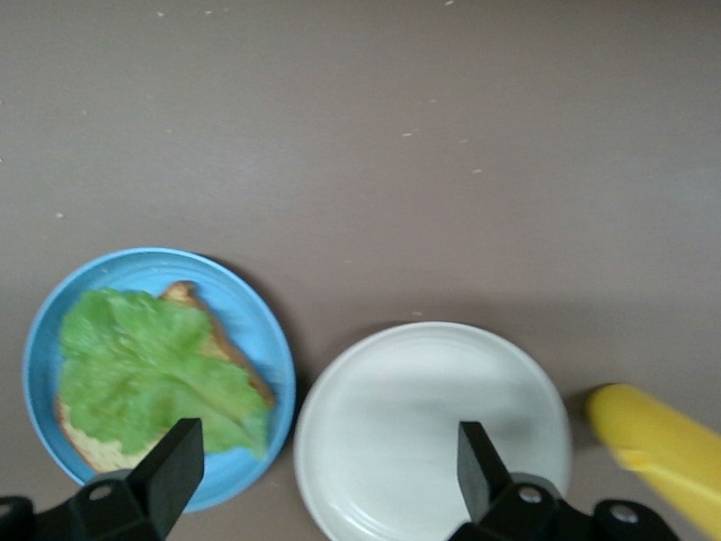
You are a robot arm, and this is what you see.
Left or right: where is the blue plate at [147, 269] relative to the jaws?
left

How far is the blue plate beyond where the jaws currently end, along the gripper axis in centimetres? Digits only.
17.3

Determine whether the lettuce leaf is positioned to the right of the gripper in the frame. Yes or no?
no

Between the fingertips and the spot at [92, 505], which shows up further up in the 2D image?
the fingertips

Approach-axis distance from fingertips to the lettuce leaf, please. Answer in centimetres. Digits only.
14.1

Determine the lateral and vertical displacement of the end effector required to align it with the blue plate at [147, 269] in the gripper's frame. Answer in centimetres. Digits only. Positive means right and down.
(-15.1, -4.2)

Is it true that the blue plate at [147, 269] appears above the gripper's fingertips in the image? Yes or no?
yes

